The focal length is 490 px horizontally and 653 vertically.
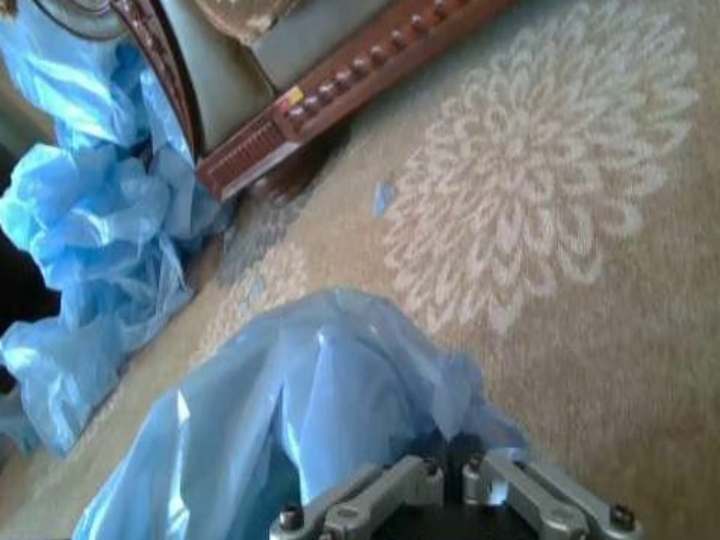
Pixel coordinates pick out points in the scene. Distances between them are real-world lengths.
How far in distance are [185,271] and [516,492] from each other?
4.010 feet

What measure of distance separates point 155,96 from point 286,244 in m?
0.508

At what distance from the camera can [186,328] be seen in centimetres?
112.2

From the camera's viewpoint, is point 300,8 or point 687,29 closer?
point 687,29

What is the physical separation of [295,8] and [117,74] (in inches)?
29.98

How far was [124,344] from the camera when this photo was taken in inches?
48.85

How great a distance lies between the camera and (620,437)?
0.385 meters

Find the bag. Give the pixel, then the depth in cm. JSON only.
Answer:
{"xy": [273, 445], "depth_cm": 21.3}

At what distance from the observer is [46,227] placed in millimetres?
1188

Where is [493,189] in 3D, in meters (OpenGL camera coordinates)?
(0.181, 0.081, -0.649)

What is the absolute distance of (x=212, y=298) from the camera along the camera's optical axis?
1111mm

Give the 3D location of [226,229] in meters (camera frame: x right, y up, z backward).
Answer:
(-0.327, 0.075, -1.267)

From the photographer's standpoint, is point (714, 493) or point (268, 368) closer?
point (268, 368)

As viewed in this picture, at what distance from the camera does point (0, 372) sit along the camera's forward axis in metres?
1.600

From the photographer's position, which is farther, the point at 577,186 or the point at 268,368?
the point at 577,186

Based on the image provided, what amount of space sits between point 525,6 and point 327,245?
1.509 ft

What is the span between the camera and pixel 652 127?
1.689ft

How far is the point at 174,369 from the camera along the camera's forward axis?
105.9 centimetres
